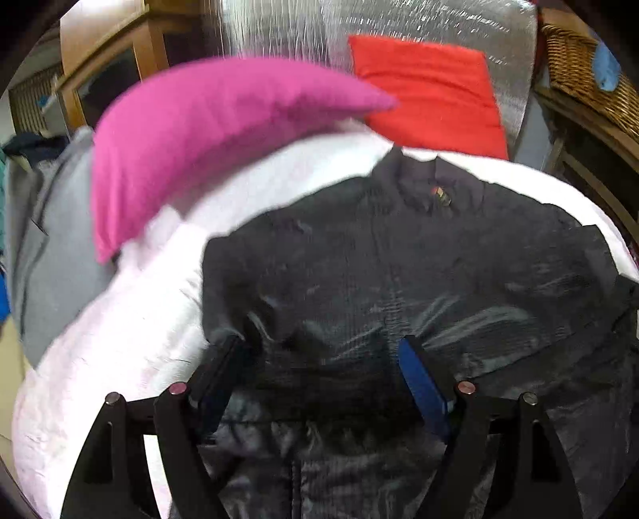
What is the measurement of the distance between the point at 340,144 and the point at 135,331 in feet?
1.141

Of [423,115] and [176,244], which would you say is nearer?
[176,244]

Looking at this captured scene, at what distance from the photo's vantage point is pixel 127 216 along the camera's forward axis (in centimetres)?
15.6

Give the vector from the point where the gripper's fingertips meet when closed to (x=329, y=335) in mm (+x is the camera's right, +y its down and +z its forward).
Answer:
(5, 4, 20)

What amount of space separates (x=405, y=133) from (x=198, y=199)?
1.446 ft

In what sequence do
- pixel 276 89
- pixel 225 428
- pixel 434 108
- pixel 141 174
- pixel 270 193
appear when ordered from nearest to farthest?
pixel 225 428, pixel 141 174, pixel 276 89, pixel 270 193, pixel 434 108

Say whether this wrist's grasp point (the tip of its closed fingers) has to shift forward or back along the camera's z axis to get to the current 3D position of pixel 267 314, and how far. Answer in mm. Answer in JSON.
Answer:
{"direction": "forward", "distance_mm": 36}

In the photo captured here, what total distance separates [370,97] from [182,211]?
31.1 centimetres

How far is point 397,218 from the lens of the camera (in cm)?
24.2

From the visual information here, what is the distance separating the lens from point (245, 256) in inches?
7.77

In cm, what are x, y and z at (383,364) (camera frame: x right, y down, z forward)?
(3.7, 5.5, 13.9)

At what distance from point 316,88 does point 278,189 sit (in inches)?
5.58

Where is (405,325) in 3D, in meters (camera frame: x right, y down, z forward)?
(0.053, 0.033, 0.148)

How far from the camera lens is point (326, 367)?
0.143 metres

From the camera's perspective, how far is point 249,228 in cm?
22.3

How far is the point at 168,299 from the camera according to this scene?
20.8 centimetres

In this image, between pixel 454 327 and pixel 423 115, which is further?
pixel 423 115

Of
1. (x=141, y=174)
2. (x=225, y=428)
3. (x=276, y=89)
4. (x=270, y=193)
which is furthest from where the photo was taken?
(x=270, y=193)

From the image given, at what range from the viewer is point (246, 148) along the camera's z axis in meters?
0.245

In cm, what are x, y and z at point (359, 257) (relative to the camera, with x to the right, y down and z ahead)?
(2.8, -1.2, 18.7)

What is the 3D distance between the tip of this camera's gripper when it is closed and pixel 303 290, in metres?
0.051

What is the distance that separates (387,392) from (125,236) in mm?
242

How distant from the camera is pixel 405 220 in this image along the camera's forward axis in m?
0.238

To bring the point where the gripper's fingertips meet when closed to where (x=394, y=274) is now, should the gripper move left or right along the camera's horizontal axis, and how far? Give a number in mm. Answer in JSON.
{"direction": "right", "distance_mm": 54}

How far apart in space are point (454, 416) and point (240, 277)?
169 mm

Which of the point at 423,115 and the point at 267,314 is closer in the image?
the point at 267,314

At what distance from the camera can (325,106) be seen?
0.253 meters
